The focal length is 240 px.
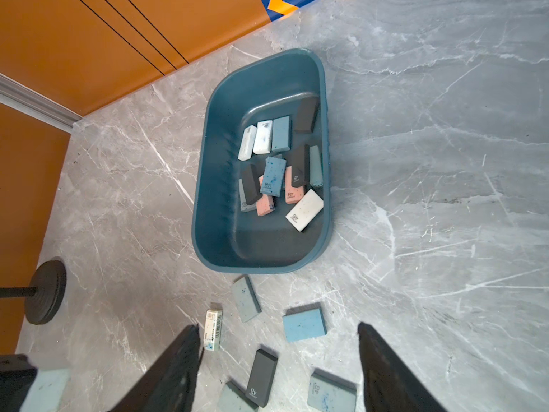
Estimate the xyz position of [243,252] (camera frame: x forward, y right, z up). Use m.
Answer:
(0.320, -0.041, -0.057)

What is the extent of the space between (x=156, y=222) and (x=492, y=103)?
1.552 ft

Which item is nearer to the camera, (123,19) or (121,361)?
(121,361)

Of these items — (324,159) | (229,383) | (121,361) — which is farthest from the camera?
(121,361)

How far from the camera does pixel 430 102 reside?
0.872 feet

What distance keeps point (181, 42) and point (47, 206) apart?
1.604 ft

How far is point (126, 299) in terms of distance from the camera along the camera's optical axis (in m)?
0.40

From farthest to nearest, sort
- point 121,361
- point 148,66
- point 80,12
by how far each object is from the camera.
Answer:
1. point 148,66
2. point 80,12
3. point 121,361

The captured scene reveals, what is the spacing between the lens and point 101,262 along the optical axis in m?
0.46

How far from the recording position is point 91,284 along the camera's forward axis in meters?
0.45

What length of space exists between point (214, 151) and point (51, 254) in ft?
1.60

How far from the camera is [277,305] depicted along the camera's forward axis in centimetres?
28.8

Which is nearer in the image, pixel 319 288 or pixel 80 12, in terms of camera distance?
pixel 319 288

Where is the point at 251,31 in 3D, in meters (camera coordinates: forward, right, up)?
(0.455, -0.043, 0.310)

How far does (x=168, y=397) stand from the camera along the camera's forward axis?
0.07 metres

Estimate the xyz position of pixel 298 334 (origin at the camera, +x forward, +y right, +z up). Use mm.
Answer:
(261, 26, -128)

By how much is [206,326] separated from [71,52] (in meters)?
0.58

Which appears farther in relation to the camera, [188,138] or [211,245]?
[188,138]

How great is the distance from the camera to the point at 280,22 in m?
0.40

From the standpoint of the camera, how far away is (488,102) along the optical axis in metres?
0.24

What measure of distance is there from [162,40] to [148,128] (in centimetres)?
16.3

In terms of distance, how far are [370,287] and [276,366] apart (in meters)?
0.13

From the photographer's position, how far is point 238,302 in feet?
0.99
